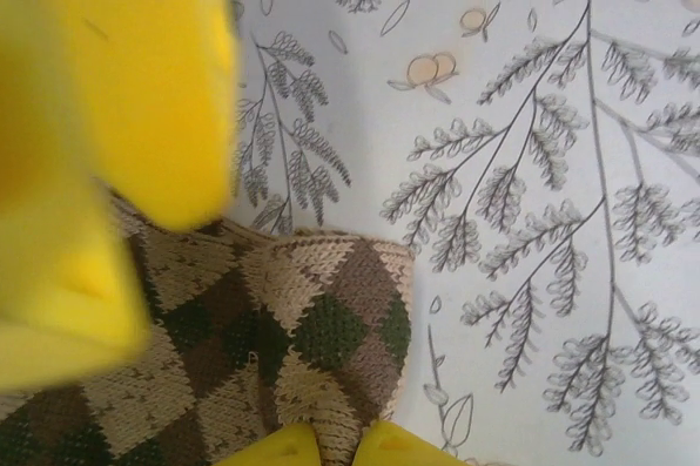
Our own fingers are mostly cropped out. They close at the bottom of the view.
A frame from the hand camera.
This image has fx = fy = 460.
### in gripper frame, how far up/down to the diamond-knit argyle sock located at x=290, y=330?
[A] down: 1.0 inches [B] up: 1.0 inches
[B] up: 1.0 inches

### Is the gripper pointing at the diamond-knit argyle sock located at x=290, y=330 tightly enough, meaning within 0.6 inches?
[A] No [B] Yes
[A] No

